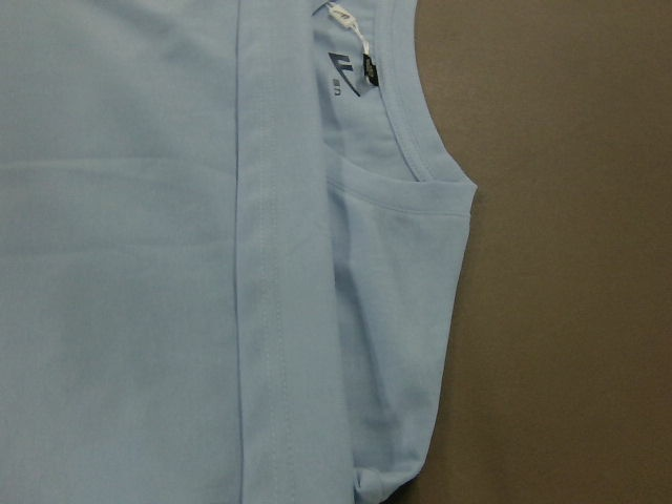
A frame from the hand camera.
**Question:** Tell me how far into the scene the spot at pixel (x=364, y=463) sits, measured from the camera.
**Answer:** 0.207 m

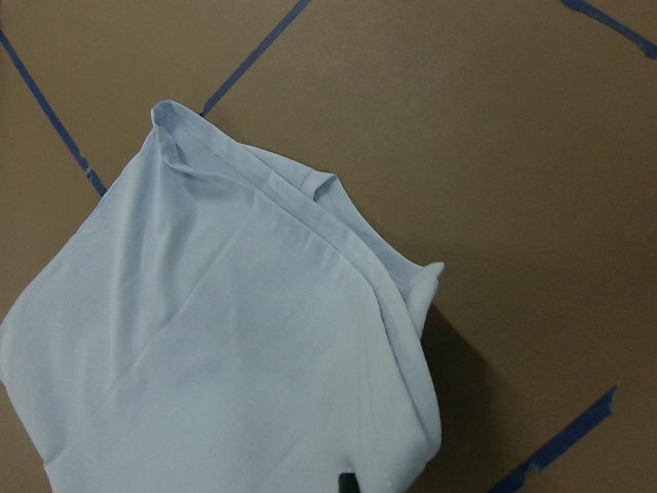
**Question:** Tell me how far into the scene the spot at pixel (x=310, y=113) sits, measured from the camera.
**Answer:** 0.409 m

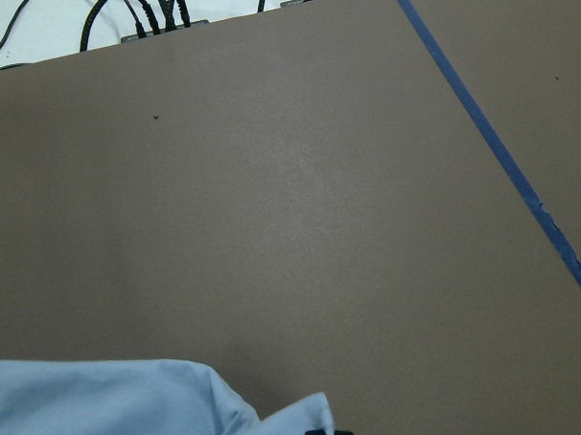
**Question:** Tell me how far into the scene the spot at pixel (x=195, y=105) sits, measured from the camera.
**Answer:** 0.315 m

